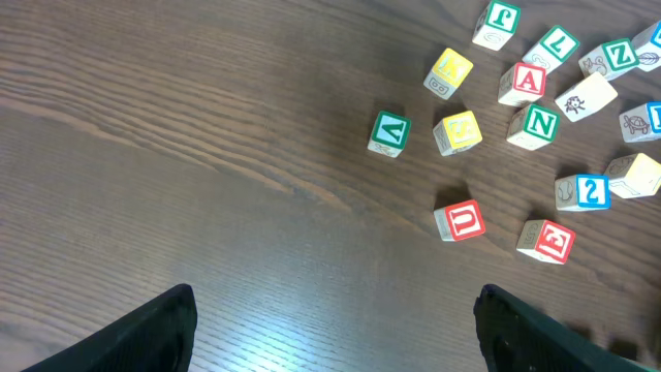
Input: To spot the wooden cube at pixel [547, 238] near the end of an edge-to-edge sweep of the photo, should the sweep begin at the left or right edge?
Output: left
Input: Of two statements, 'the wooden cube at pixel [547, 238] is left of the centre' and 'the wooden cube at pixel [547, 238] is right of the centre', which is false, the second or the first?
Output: the first
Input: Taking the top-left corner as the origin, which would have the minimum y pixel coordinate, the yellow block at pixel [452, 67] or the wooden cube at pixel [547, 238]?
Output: the yellow block
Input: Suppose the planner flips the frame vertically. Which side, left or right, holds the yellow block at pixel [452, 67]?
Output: right
